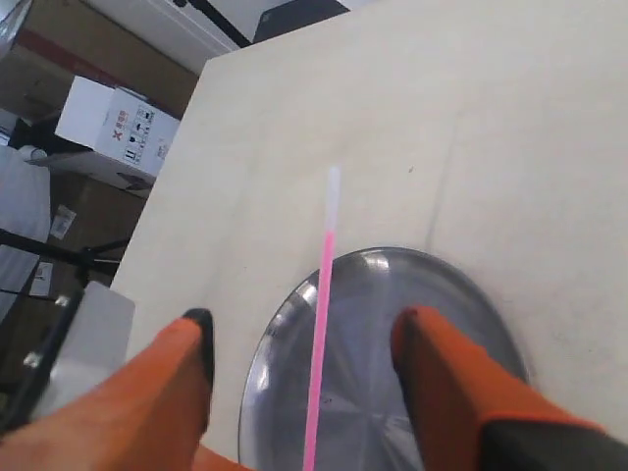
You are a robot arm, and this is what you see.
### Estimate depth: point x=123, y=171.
166.7 cm

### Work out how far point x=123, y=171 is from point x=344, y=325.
143.8 cm

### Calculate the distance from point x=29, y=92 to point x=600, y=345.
205.9 cm

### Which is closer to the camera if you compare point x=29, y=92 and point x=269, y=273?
point x=269, y=273

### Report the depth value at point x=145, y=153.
164.9 cm

